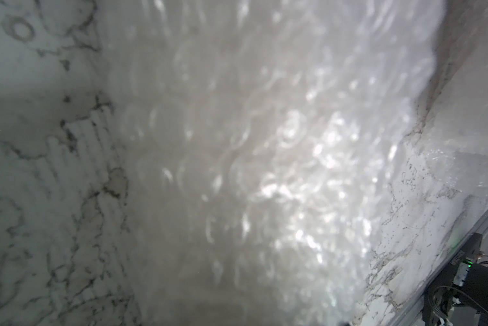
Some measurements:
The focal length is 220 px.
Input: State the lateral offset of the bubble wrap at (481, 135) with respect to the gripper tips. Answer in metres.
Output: 0.188 right
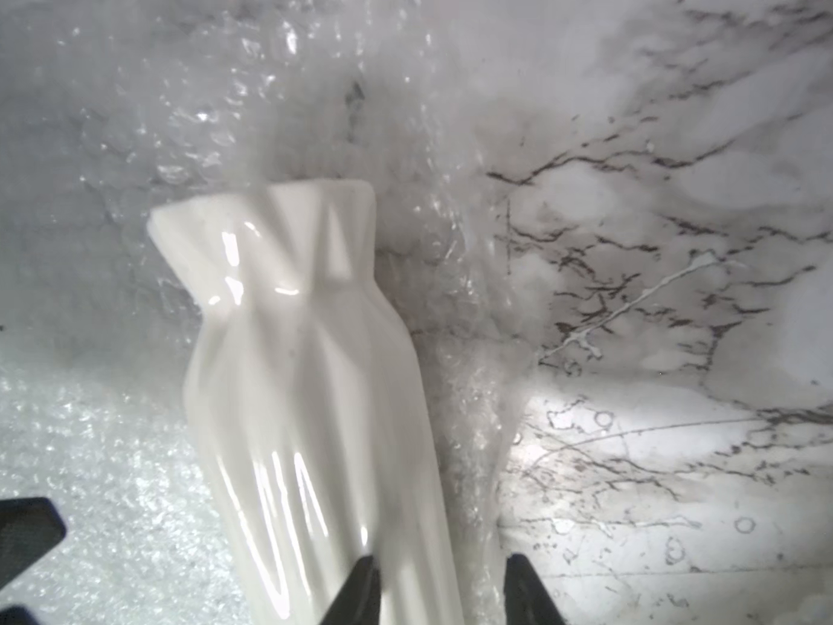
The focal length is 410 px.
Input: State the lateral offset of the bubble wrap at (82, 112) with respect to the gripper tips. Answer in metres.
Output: 0.126 left
